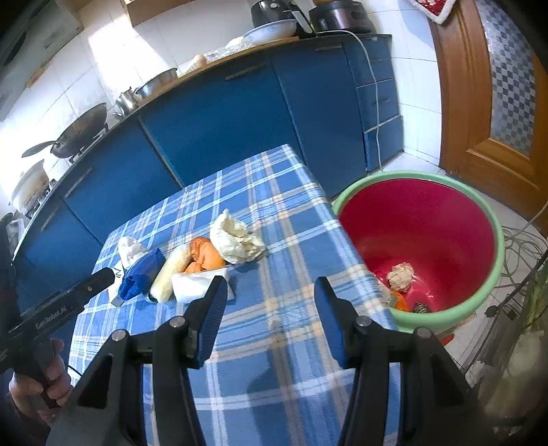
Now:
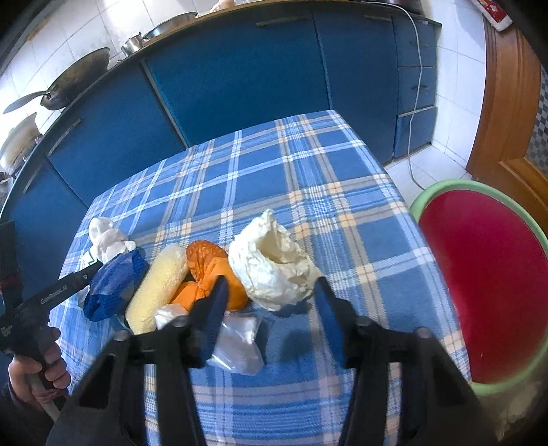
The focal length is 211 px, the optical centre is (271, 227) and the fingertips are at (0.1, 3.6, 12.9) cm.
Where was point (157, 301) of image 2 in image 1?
[172, 274]
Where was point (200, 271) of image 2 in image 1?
[197, 253]
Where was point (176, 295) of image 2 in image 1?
[185, 269]
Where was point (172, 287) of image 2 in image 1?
[181, 266]
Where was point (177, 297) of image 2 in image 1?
[185, 270]
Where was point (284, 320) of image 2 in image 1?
[245, 274]
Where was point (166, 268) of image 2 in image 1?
[177, 255]
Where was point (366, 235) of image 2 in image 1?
[294, 220]
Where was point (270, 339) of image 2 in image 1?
[238, 285]
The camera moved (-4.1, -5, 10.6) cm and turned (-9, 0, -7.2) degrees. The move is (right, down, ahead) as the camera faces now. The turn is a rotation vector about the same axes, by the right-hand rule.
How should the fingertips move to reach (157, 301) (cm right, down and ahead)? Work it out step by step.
In image 1: (172, 274)
Lens distortion: too large to triangulate
Depth by eye ≈ 13.5 cm
Right of the camera ≈ -8.6 cm
Down from the camera ≈ 5.6 cm
Offset = (right, down, depth) - fingertips = (-8.6, 5.6, 13.5) - (0.1, 3.6, 12.9) = (-8.7, 2.0, 0.6) cm
Between the fingers? no
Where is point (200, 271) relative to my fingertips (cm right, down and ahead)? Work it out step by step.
In image 1: (197, 253)
Lens distortion: small
Corrected for the turn = (197, 253) rotated by (9, 0, 7.2) degrees = (197, 210)
Disparity in y = 210 - 271 = -61 px
Pixels from centre = 210 - 227 = -17 px
Depth = (focal length × move down - pixels from centre × move ahead) / disparity = (211 × (-5) - (-17) × 10.6) / (-61) = (-1055 - (-180.2)) / (-61) = -874.8 / (-61) = 14.3 cm
Right of the camera ≈ -5.1 cm
Down from the camera ≈ 3.2 cm
Offset = (right, down, depth) - fingertips = (-5.1, 3.2, 14.3) - (0.1, 3.6, 12.9) = (-5.2, -0.4, 1.4) cm
Between the fingers? no
